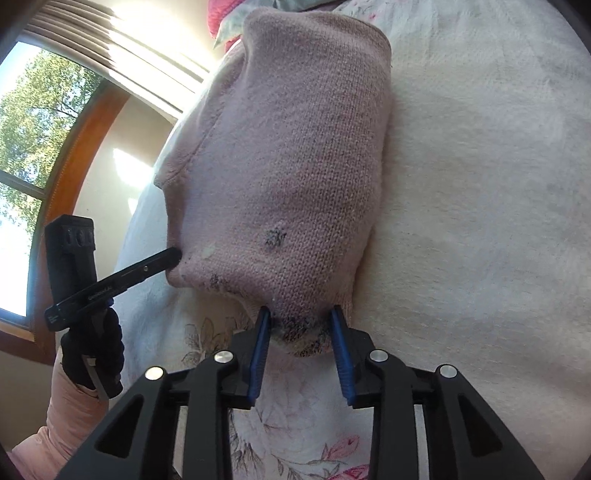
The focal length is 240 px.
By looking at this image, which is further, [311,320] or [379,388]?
[311,320]

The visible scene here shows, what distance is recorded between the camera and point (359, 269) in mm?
160

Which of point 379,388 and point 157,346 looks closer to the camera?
point 379,388

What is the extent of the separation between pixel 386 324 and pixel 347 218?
0.074 meters

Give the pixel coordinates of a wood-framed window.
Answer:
[50, 152]

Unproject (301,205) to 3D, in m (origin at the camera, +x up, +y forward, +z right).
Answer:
(0.018, 0.122, 0.003)

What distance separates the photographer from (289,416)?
147mm

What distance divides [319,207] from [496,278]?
0.378 feet

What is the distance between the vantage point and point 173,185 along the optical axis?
0.219 metres

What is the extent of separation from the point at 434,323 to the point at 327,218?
0.091 meters

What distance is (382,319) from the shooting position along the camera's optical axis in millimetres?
139

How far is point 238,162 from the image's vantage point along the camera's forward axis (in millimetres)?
162

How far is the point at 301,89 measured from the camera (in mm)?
132

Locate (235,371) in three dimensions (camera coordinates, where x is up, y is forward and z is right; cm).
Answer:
(-4.6, 7.1, -2.1)

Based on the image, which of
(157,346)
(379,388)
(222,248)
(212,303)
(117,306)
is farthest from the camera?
(117,306)

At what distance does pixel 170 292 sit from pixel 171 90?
1.063 metres

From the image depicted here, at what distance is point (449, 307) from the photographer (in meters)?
0.115

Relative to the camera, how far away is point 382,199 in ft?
0.538
